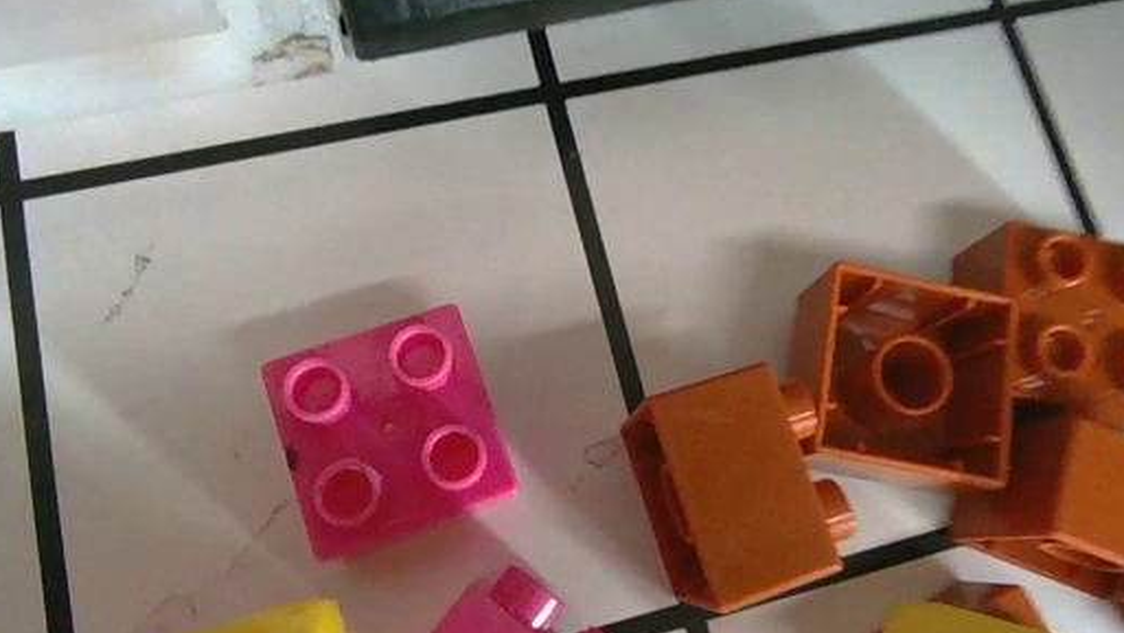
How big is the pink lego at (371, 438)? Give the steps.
Actual span ≈ 3.1 cm
Edge pixels: (289, 465), (489, 400)
Apparent span = sqrt((489 - 289)^2 + (465 - 400)^2) = 210 px
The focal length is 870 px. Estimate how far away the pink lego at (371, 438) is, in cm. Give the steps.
Distance = focal length * actual span / apparent span = 870 * 3.1 / 210 = 12.8 cm
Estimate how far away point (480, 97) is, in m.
0.17
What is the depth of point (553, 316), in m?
0.16
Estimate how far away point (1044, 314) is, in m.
0.15
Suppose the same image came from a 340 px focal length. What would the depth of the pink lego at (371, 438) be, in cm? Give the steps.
Distance = focal length * actual span / apparent span = 340 * 3.1 / 210 = 5.0 cm
